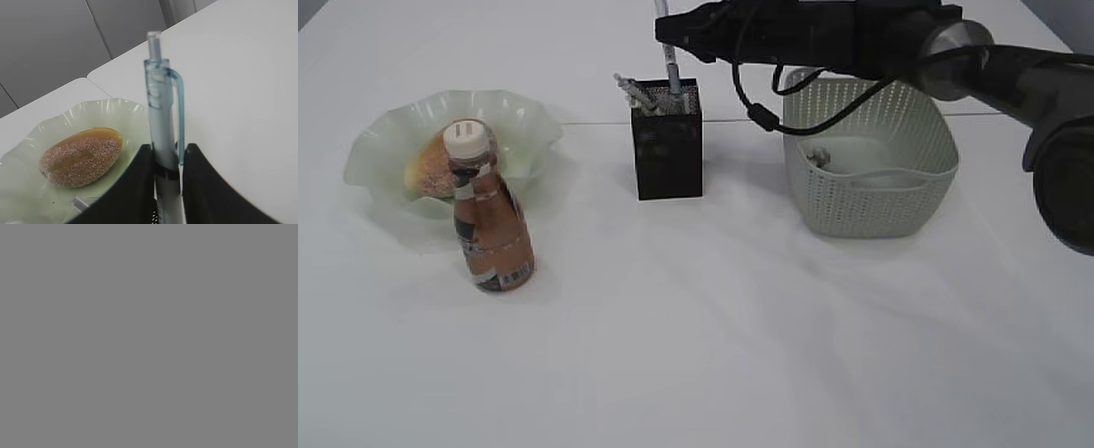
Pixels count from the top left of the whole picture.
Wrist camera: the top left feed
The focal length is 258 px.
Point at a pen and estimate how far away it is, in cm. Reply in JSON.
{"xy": [160, 113], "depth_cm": 10.4}
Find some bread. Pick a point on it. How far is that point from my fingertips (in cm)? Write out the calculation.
Where the fingertips would meet: at (167, 151), depth ≈ 12.1 cm
Bread: at (80, 156), depth ≈ 32.4 cm
Ahead = object depth - fingertip depth = 32.4 - 12.1 = 20.3 cm
Right of the fingertips ≈ -11.0 cm
Down from the fingertips ≈ 4.9 cm
Total distance = √(ahead² + right² + down²) = √(20.3² + (-11.0)² + 4.9²) = 23.6 cm
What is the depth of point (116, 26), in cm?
114.3
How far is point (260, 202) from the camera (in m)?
0.263
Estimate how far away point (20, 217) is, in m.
0.294
